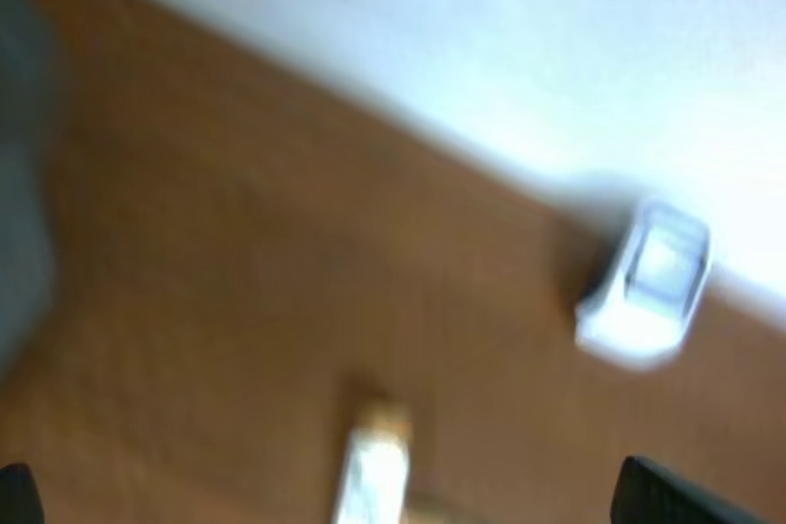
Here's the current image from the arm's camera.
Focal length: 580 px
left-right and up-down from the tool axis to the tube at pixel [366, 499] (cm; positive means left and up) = -2.7, -27.7
